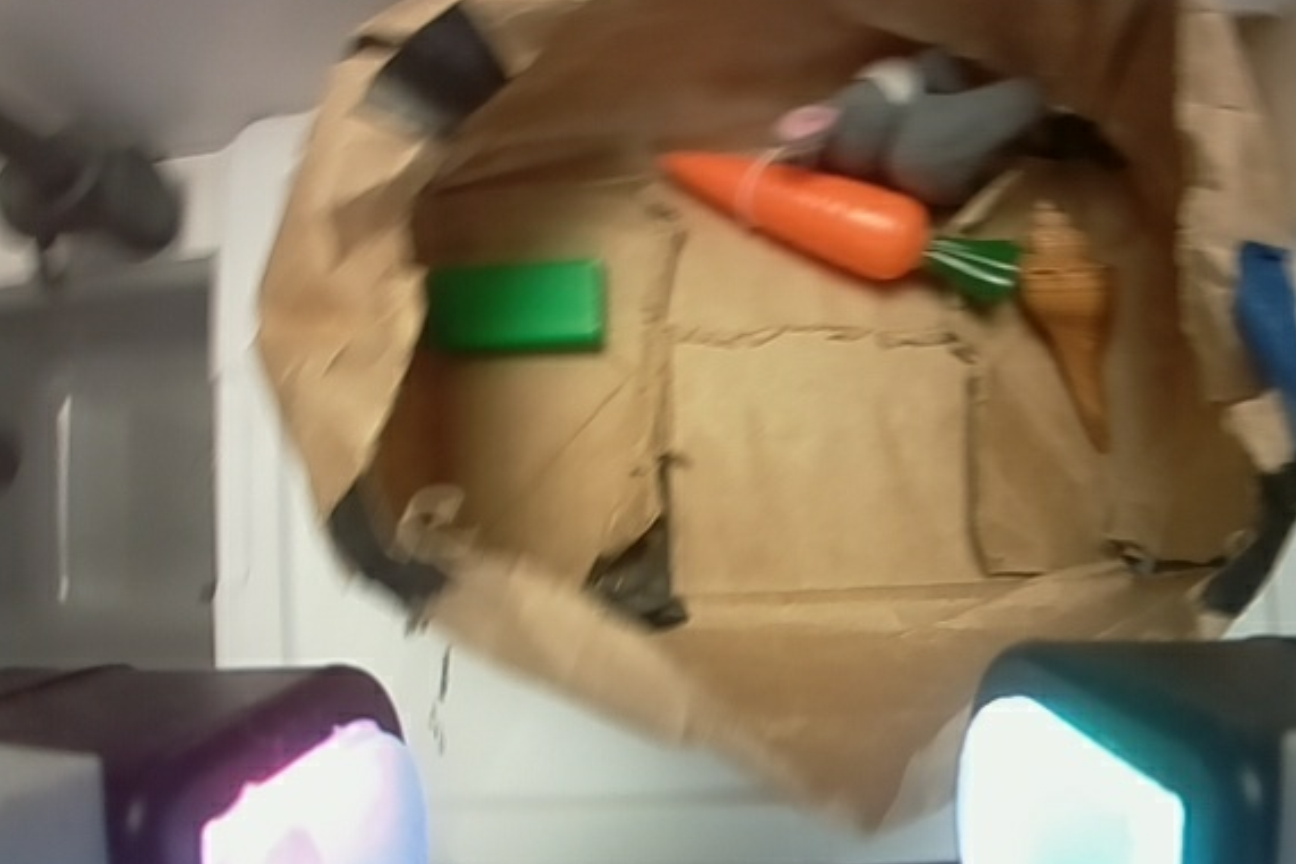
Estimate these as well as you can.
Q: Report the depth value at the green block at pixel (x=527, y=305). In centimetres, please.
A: 25.9 cm.
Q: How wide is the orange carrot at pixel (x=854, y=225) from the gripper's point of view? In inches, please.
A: 1.0 in.
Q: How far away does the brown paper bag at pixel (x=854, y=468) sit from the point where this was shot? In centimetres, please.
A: 25.7 cm.
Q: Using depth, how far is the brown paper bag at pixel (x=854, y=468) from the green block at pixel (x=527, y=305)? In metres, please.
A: 0.126 m.
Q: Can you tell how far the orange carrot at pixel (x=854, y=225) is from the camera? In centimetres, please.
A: 24.7 cm.
